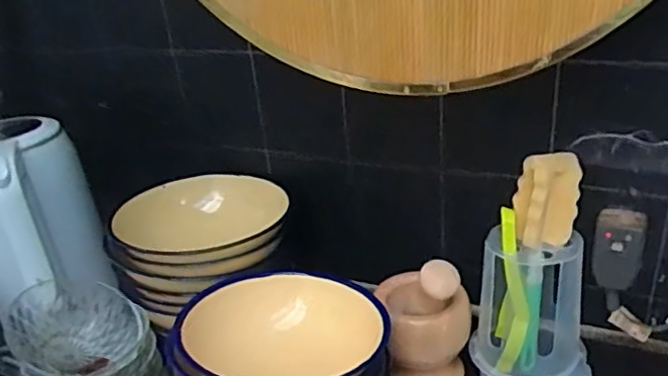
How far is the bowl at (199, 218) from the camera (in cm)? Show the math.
Endpoints: (110, 227), (289, 200)
Physical span ≈ 19.9 cm
Span in the image = √((289 - 110)² + (227 - 200)²) = 181 px
Focal length ≈ 630 px
Distance = focal length × physical span / span in the image = 630 × 19.9 / 181 = 69.3 cm
